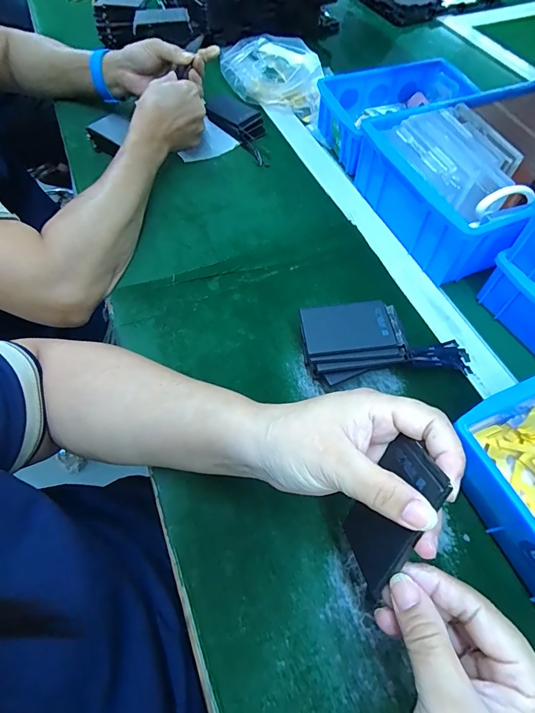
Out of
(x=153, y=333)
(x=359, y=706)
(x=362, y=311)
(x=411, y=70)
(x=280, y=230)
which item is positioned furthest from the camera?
(x=411, y=70)

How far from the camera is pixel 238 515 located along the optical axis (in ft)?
0.971

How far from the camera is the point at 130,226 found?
400 millimetres

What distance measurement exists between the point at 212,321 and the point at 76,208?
0.174m

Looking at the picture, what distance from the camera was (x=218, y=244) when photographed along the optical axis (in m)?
0.443

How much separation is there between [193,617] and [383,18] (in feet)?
3.471

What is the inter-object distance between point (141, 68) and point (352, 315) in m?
0.466

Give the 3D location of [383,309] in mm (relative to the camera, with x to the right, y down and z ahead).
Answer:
(104, -42, 337)

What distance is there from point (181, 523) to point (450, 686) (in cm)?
19.7

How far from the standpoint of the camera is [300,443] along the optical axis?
20.0 centimetres

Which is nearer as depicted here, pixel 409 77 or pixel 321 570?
pixel 321 570

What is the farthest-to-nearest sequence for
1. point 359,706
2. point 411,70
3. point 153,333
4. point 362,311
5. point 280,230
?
point 411,70 → point 280,230 → point 153,333 → point 362,311 → point 359,706

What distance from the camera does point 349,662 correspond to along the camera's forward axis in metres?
0.250

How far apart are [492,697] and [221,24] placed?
927 mm

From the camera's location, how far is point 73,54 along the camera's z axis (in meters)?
0.548

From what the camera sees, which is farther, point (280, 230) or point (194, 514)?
point (280, 230)

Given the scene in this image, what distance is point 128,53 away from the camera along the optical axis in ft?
1.635

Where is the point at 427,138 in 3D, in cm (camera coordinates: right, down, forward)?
(18.1, -24.7, 42.7)

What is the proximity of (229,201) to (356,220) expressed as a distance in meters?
0.162

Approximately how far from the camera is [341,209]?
1.555ft

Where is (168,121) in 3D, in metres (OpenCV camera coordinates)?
(-0.117, -0.277, 0.443)

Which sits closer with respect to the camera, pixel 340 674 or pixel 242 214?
pixel 340 674

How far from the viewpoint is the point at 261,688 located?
242 millimetres
